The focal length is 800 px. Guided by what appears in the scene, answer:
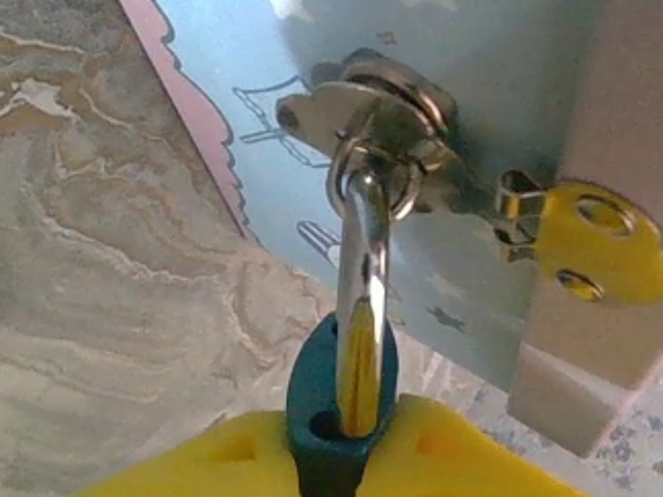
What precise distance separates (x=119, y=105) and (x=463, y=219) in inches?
1.98

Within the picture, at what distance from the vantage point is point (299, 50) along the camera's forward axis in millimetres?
85

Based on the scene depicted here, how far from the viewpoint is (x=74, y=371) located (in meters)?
0.135

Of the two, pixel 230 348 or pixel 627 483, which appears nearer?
pixel 230 348

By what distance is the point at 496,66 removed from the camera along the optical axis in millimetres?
68

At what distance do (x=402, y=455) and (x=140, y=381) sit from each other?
0.089 metres

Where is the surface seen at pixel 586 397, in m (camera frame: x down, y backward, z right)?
(0.020, -0.114, 0.035)

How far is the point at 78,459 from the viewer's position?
152 mm

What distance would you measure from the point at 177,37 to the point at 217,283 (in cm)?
7.5

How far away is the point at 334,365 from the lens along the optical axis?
7.9 centimetres

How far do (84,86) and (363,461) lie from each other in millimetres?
59

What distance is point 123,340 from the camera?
144 mm

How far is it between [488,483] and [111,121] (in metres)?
0.069

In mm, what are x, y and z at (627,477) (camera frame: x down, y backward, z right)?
(433, -1612, 564)

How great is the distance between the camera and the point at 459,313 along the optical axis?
4.90 inches

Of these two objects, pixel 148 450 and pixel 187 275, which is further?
pixel 148 450

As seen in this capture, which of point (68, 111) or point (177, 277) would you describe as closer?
point (68, 111)

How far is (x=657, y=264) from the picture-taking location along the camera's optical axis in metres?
0.073

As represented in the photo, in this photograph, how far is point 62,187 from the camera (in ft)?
0.355

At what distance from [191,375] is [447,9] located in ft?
0.421

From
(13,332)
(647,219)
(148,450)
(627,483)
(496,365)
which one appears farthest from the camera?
(627,483)

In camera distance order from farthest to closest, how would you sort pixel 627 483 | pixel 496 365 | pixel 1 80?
pixel 627 483, pixel 496 365, pixel 1 80

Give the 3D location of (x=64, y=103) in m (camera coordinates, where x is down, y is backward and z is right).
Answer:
(-0.019, -0.100, -0.034)
